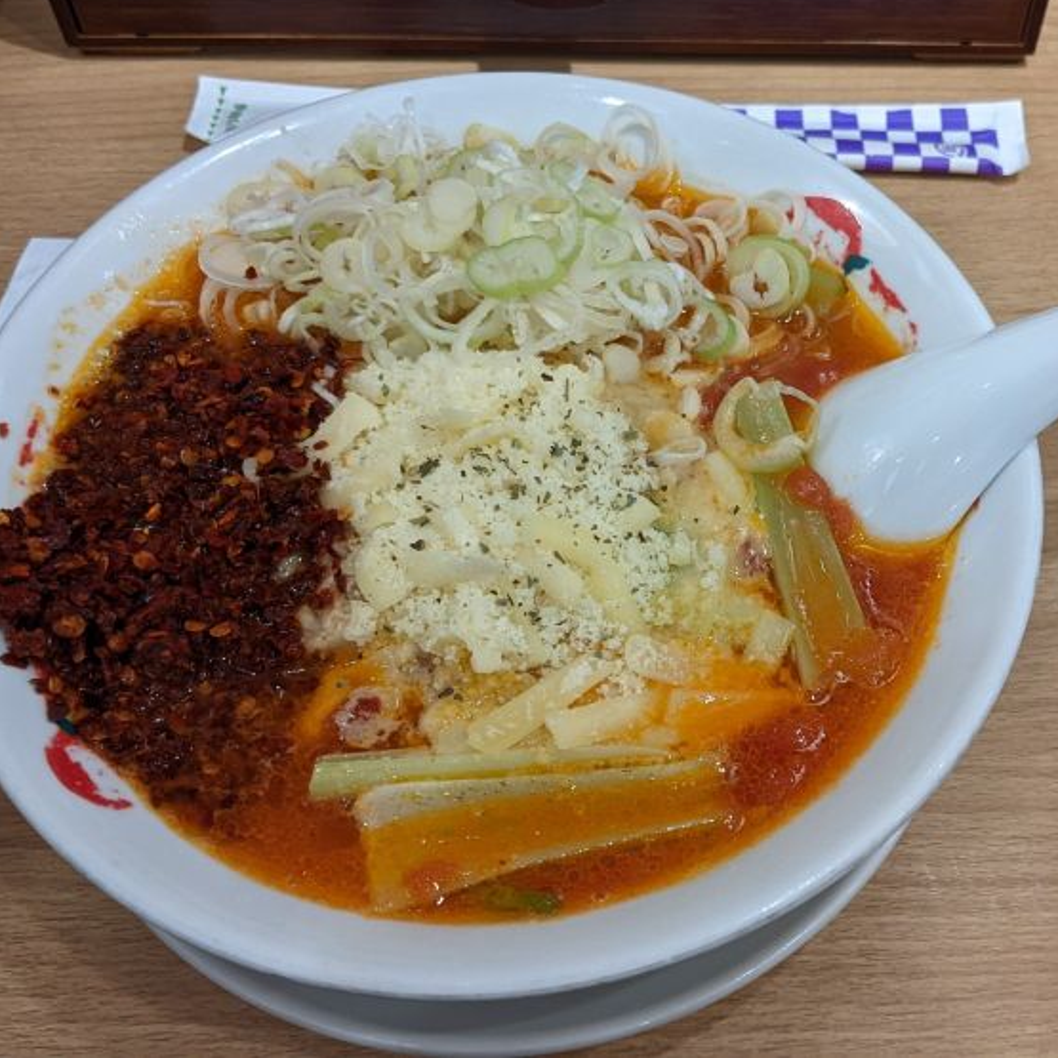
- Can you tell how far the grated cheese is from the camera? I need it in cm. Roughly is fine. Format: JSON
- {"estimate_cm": 34}
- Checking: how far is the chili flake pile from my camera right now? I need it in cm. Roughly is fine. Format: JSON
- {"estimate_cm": 32}
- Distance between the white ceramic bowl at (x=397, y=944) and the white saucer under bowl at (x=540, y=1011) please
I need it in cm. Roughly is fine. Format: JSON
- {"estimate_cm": 4}
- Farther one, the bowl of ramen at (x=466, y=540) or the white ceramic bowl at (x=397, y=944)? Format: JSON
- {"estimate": "bowl of ramen"}
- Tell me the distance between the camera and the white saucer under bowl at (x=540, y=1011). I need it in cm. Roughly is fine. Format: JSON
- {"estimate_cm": 31}
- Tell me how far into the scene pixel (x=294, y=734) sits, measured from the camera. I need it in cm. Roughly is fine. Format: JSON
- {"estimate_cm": 32}
